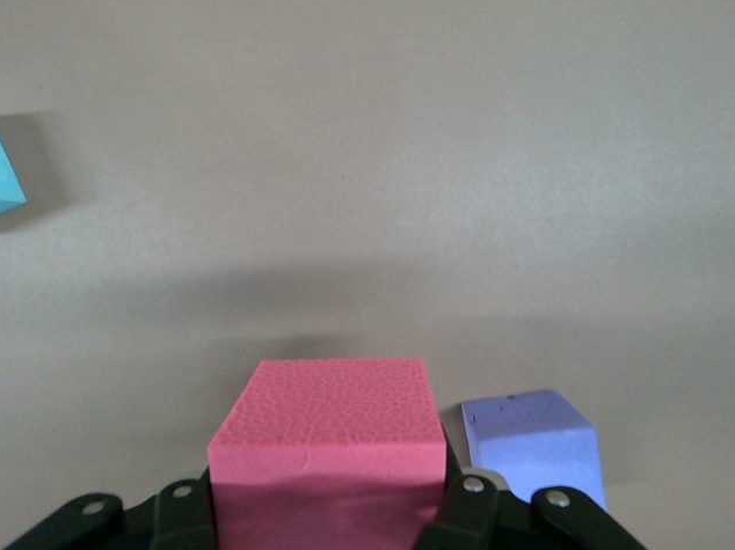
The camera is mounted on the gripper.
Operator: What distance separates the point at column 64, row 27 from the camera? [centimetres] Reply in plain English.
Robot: The point at column 64, row 27 appears at a camera distance of 28.2 centimetres.
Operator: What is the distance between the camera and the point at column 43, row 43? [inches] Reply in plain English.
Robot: Relative to the camera, the point at column 43, row 43 sits at a depth of 11.2 inches.
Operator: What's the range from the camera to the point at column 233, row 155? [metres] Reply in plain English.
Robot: From where the picture was taken, the point at column 233, row 155 is about 0.283 metres away.
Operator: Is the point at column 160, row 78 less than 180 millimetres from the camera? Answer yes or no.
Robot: no
